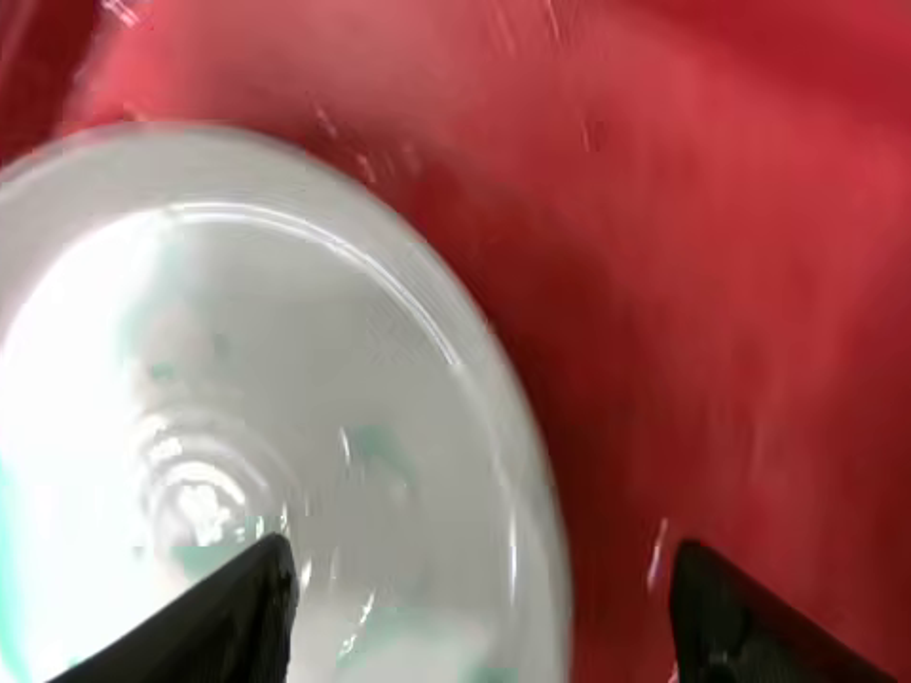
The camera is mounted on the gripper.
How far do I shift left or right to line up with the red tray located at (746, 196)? right 2.0 in
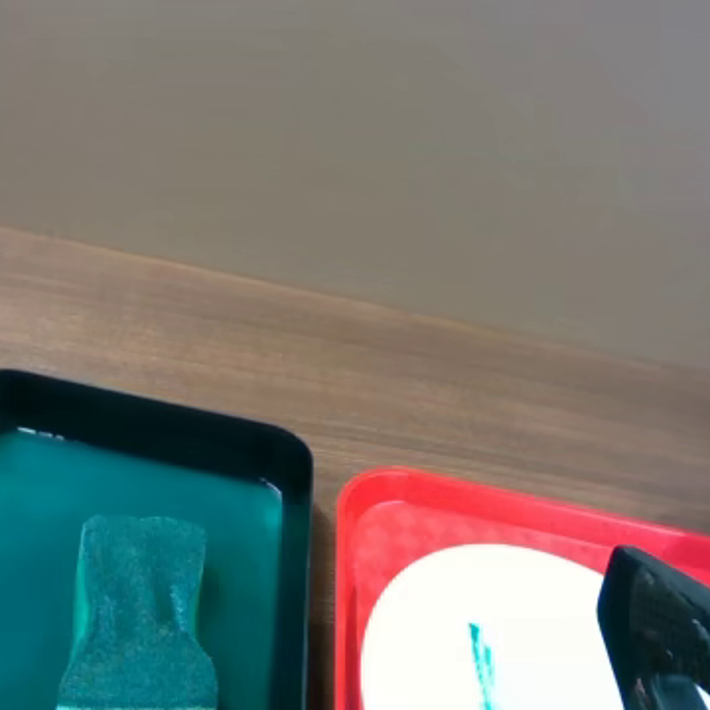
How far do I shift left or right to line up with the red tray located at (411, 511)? right 2.9 in
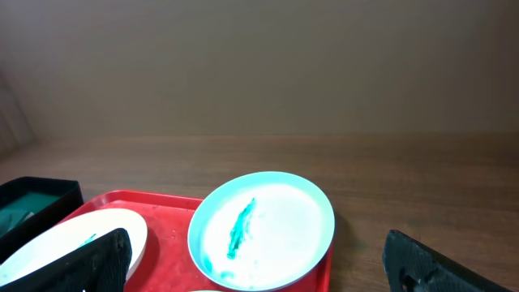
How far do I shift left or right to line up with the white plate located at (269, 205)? right 0.6 in
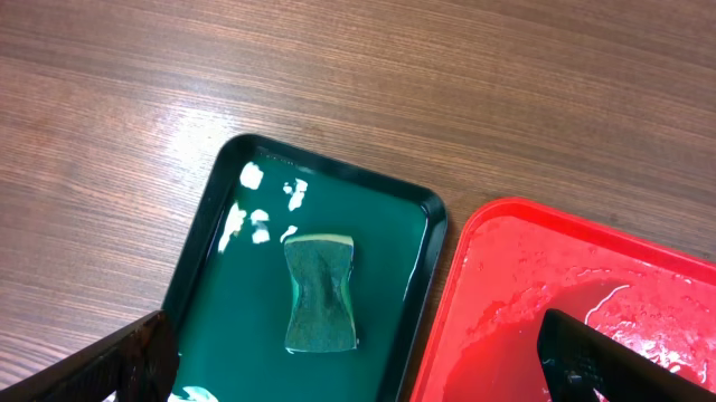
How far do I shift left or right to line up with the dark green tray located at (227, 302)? left 4.3 in
